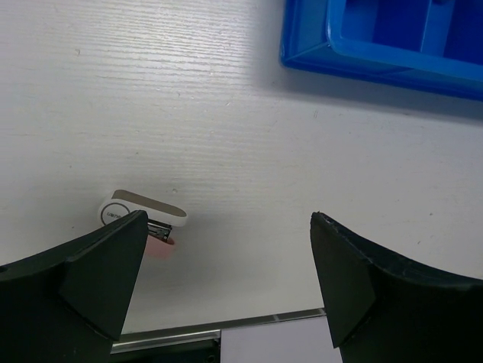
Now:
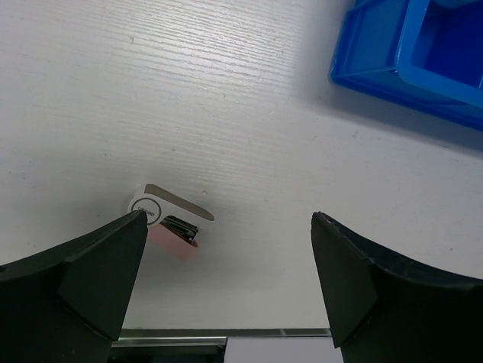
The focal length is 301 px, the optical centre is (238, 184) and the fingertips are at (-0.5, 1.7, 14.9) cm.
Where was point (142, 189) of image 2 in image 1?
[111, 195]
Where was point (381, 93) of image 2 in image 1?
[333, 70]
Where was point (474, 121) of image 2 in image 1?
[428, 85]
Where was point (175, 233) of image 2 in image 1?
[149, 233]
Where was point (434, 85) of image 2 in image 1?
[370, 54]
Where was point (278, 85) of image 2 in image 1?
[230, 77]
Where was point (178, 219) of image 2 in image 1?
[149, 219]
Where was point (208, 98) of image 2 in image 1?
[163, 99]
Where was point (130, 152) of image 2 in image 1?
[95, 161]
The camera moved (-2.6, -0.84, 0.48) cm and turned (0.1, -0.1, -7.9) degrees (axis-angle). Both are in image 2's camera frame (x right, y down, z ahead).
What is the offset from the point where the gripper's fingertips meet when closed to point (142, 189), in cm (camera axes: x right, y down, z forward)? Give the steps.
In image 1: (111, 195)
Lens distortion: small
Corrected for the turn = (111, 195) rotated by (-0.1, 0.1, 7.9) degrees = (111, 178)
Shift in x = 111 − 142 = -31 px
Pixels from centre = 111 − 238 = -127 px
Depth = (focal length × move right − pixels from centre × move ahead) ÷ shift = (301 × (-2.6) − (-127) × 0.48) ÷ (-31) = (-782.6 − (-60.96)) ÷ (-31) = -721.64 ÷ (-31) = 23.3 cm
Right of the camera = (x − centre x) × depth ÷ focal length = (142 − 238) × 23.3 ÷ 301 = -7.4 cm
Down from the camera = (y − centre y) × depth ÷ focal length = (189 − 184) × 23.3 ÷ 301 = 0.4 cm
From the fingertips = (right, down, depth) − fingertips = (-7.4, 0.4, 23.3) − (-0.5, 1.7, 14.9) = (-6.9, -1.3, 8.4) cm
Between the fingers? no
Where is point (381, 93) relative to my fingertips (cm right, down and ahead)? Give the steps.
In image 1: (333, 70)
Lens distortion: small
Corrected for the turn = (333, 70) rotated by (-0.1, 0.1, 7.9) degrees = (348, 85)
Shift in x = 348 − 381 = -33 px
Pixels from centre = 348 − 238 = 110 px
Depth = (focal length × move right − pixels from centre × move ahead) ÷ shift = (301 × (-2.6) − 110 × 0.48) ÷ (-33) = (-782.6 − 52.8) ÷ (-33) = -835.4 ÷ (-33) = 25.3 cm
Right of the camera = (x − centre x) × depth ÷ focal length = (381 − 238) × 25.3 ÷ 301 = 12.0 cm
Down from the camera = (y − centre y) × depth ÷ focal length = (93 − 184) × 25.3 ÷ 301 = -7.6 cm
From the fingertips = (right, down, depth) − fingertips = (12.0, -7.6, 25.3) − (-0.5, 1.7, 14.9) = (12.5, -9.3, 10.4) cm
Between the fingers? no
